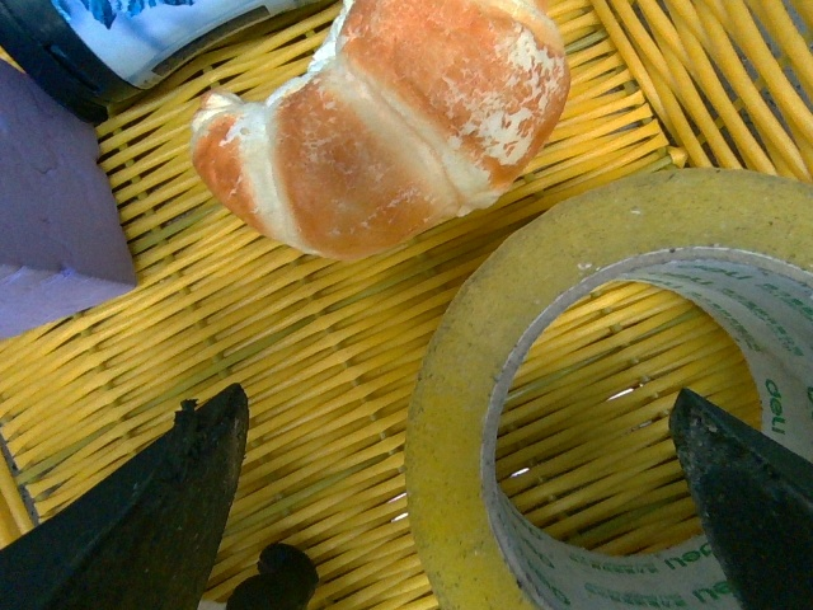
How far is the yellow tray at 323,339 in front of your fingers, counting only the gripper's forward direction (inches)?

1.7 in

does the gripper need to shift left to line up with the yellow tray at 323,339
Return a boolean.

true

